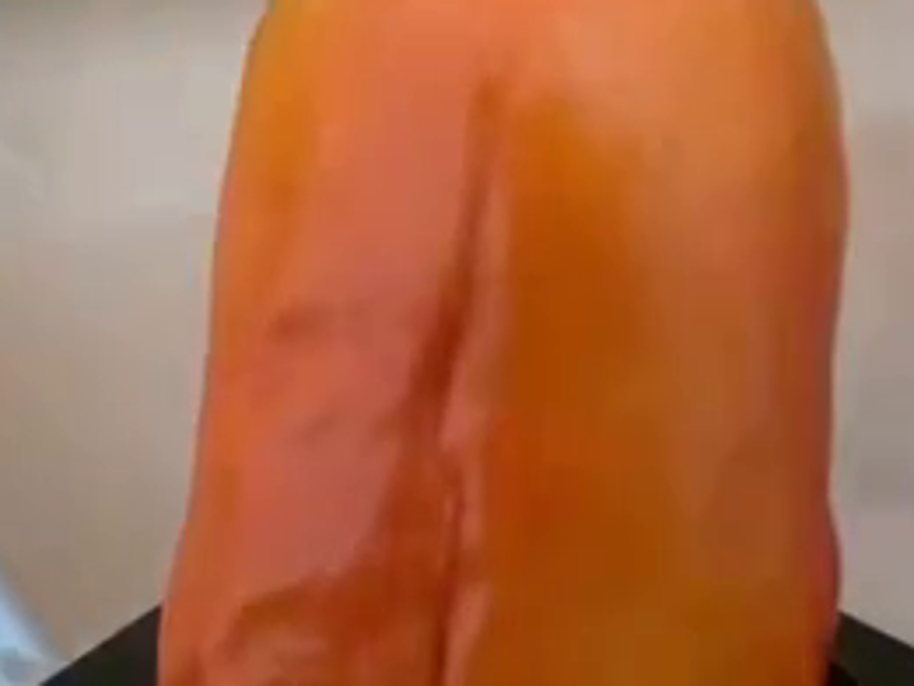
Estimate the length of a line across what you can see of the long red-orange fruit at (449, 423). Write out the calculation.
Real span ≈ 4.3 cm
Endpoints: (200, 417), (827, 434)
Span in the image = √((827 − 200)² + (434 − 417)²) = 627 px
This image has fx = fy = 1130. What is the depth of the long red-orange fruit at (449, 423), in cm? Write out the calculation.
Depth = focal length × real span / span in the image = 1130 × 4.3 / 627 = 7.7 cm
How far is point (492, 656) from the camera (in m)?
0.071
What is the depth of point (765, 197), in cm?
7.3
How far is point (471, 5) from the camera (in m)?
0.072
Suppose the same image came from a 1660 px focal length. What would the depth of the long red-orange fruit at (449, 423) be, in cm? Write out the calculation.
Depth = focal length × real span / span in the image = 1660 × 4.3 / 627 = 11.4 cm
